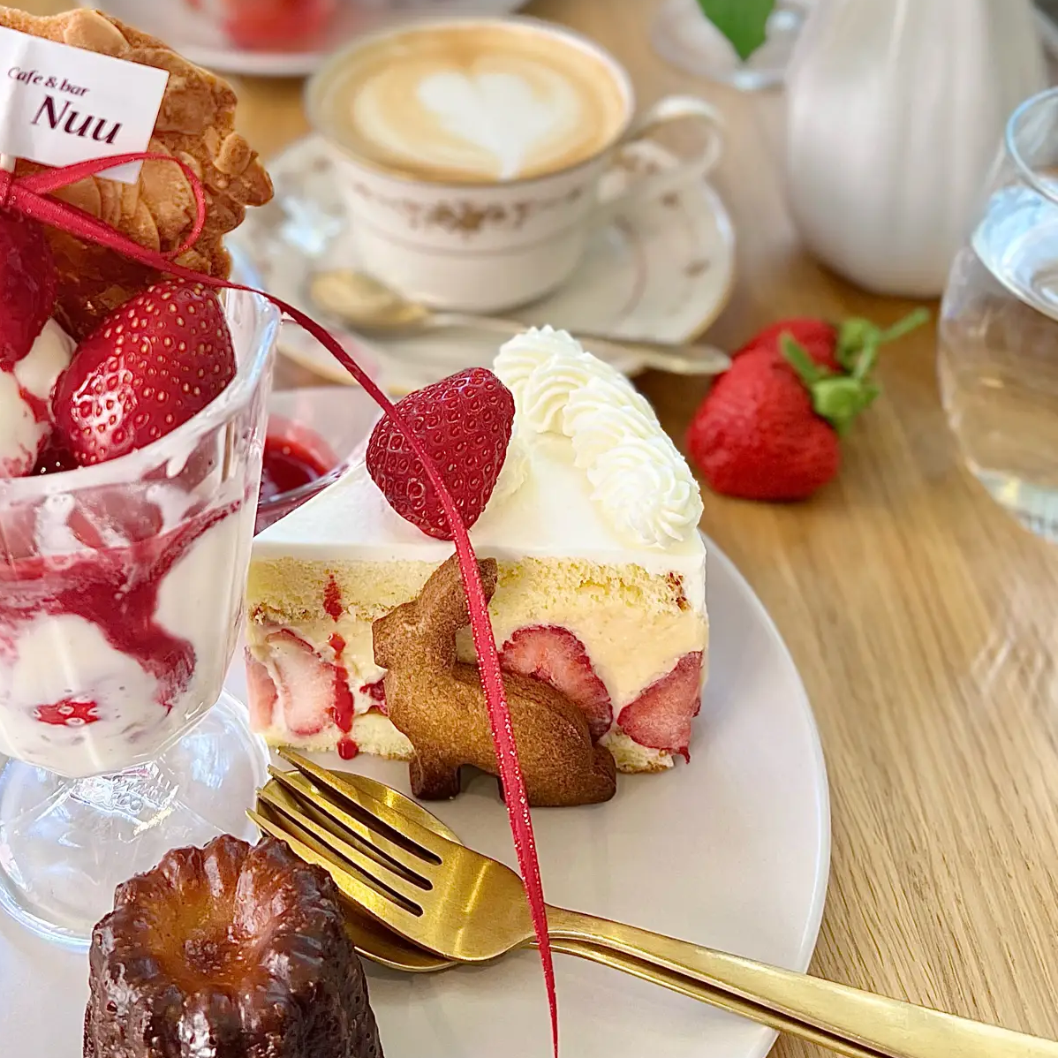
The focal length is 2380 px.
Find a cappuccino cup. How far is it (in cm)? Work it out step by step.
Pixel: (487, 153)
Edges: (333, 156), (722, 146)
Span in pixels = sqrt((722 - 333)^2 + (156 - 146)^2) = 389 px
True span ≈ 10.6 cm
Depth = focal length * true span / span in pixels = 2380 * 10.6 / 389 = 64.9 cm
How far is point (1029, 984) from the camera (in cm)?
48.4
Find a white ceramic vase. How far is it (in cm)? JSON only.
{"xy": [908, 78], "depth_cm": 61.9}
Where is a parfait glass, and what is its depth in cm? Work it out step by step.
Pixel: (92, 639)
Edges: (71, 942), (230, 292)
Span in pixels = sqrt((230 - 71)^2 + (942 - 292)^2) = 669 px
True span ≈ 13.4 cm
Depth = focal length * true span / span in pixels = 2380 * 13.4 / 669 = 47.7 cm
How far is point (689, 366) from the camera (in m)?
0.609
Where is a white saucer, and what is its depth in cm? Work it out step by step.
Pixel: (600, 298)
Edges: (239, 268), (731, 272)
Span in pixels = sqrt((731 - 239)^2 + (272 - 268)^2) = 492 px
True span ≈ 13.6 cm
Depth = focal length * true span / span in pixels = 2380 * 13.6 / 492 = 65.8 cm
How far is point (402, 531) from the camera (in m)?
0.512
